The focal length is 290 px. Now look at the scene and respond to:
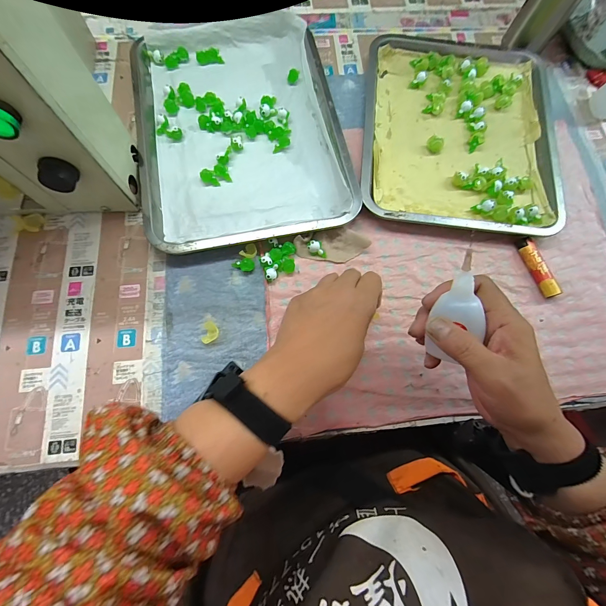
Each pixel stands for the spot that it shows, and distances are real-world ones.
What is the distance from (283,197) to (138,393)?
288mm

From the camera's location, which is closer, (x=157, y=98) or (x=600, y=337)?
(x=600, y=337)

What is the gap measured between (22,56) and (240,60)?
320mm

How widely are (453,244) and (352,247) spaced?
13.6cm

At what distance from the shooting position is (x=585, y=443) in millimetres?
230

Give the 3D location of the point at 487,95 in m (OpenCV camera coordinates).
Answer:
(0.267, -0.301, 0.427)

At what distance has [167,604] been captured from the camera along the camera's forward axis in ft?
0.60

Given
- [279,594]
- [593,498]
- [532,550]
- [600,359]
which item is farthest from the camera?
[600,359]

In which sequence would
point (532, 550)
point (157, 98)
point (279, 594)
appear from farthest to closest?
point (157, 98), point (279, 594), point (532, 550)

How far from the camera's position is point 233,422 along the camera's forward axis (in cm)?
20.4

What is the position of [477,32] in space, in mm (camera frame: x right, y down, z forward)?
(282, -439, 476)

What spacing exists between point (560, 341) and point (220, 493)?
40.6 centimetres

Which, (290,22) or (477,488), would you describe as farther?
(290,22)

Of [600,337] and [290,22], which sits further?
[290,22]

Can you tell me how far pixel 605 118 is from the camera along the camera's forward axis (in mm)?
432

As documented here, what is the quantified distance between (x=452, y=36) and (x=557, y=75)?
17.3cm

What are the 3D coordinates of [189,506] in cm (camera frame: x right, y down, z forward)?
(-6.4, 11.5, 16.6)

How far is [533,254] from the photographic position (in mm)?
366

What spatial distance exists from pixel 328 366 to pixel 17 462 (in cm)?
33.5

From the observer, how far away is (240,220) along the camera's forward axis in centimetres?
36.9

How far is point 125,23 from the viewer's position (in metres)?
0.45

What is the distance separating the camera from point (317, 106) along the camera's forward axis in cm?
41.8

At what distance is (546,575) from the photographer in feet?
0.61
